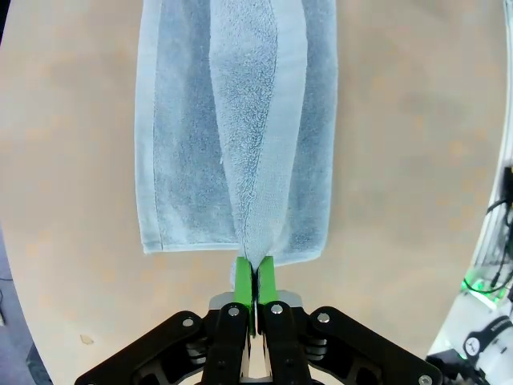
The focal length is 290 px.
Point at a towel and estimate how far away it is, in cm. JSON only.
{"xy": [236, 96], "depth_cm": 17.0}
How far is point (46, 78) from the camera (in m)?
0.212
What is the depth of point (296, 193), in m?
0.264
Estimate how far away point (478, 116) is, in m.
0.257
